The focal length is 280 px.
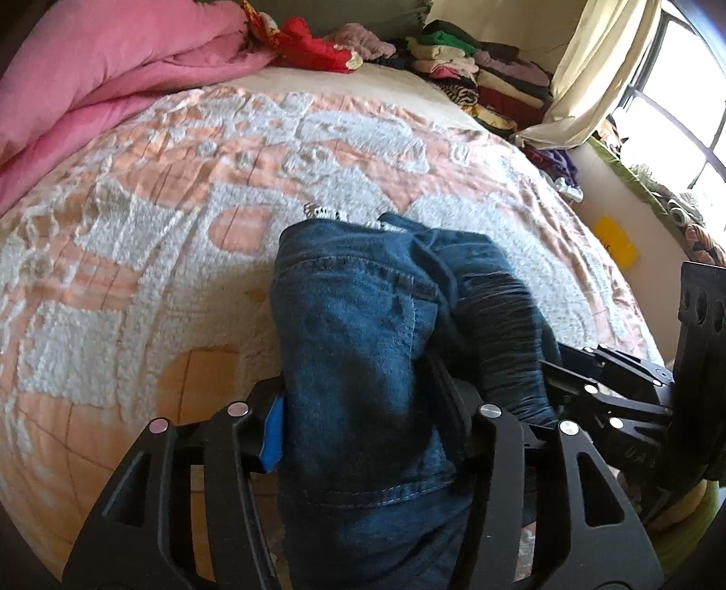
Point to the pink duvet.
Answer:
(91, 77)

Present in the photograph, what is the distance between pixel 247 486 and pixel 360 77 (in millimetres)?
1051

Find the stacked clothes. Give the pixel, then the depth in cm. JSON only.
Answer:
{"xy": [490, 77], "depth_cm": 116.3}

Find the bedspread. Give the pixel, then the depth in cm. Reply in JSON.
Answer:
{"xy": [136, 254], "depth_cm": 15.3}

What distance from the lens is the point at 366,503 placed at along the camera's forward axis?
0.241 feet

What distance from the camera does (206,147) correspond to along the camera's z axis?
0.239 metres

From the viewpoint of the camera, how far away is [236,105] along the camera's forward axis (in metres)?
0.322

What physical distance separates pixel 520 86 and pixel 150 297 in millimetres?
1984

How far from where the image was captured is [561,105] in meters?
1.105

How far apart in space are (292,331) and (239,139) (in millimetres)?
280

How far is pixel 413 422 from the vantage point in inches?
3.61

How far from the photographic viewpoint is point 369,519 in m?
0.071

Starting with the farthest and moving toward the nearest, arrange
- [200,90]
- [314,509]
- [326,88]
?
[326,88], [200,90], [314,509]

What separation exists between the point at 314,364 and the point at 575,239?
473mm

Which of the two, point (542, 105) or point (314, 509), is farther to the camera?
point (542, 105)

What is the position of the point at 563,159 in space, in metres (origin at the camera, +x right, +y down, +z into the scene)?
(1.135, -0.738, 1.147)

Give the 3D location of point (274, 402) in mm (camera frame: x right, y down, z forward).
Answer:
(-29, 37, 83)

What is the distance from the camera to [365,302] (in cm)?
11.4

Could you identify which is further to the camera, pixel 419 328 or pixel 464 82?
pixel 464 82

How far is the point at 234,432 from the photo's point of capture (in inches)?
2.53
